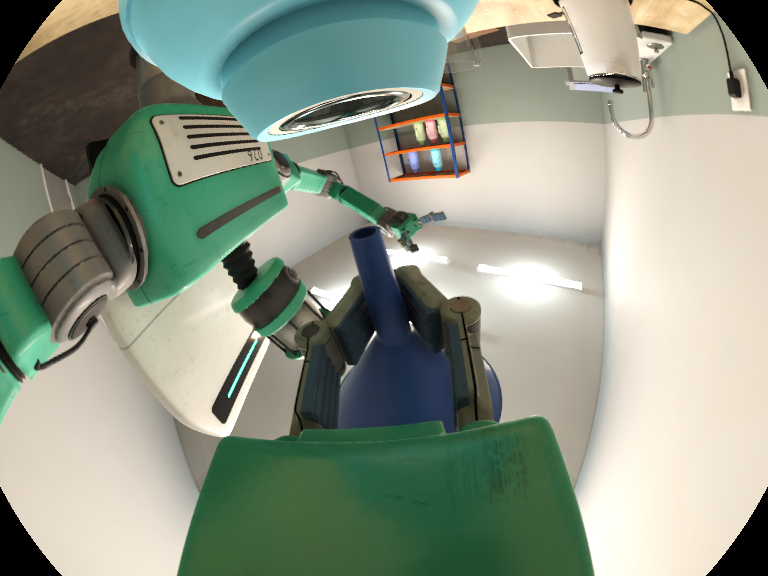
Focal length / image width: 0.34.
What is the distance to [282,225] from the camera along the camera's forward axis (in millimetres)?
3935

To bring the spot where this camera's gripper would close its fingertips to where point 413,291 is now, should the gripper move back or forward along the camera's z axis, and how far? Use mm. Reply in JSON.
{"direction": "back", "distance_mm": 20}

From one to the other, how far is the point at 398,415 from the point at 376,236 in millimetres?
85

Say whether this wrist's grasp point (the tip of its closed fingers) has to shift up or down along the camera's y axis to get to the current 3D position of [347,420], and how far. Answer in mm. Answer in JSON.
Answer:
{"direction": "down", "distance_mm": 74}

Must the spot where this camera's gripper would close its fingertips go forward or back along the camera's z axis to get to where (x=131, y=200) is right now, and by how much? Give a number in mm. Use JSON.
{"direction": "forward", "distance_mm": 41}

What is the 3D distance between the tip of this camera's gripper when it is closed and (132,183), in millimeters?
286

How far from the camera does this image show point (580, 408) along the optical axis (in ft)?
3.864

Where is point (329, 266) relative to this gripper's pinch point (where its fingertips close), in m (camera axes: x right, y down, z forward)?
(-0.820, -0.327, 3.715)

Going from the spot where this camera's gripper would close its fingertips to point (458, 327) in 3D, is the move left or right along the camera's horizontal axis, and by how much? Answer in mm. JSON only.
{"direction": "right", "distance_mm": 22}

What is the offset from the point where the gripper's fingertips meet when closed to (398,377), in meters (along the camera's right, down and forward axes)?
(0.004, 0.037, -0.011)

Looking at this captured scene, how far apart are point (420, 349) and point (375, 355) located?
0.022 metres

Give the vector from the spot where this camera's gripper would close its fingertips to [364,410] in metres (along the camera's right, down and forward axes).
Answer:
(-0.013, 0.060, 0.000)

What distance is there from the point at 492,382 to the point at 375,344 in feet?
0.272

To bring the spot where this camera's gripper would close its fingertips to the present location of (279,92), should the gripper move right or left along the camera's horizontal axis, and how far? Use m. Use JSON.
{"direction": "left", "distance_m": 0.027}

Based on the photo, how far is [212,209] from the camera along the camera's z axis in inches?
10.93

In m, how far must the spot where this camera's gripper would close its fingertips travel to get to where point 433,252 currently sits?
3.428

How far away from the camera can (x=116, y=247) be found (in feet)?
0.540

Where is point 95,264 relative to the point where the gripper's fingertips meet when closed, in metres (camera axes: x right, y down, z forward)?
(-0.261, -0.026, 0.002)

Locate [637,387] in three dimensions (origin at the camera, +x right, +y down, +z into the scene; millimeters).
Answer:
(1002, 393, 624)

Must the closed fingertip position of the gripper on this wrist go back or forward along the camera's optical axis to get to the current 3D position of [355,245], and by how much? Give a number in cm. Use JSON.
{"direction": "back", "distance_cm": 3.6}
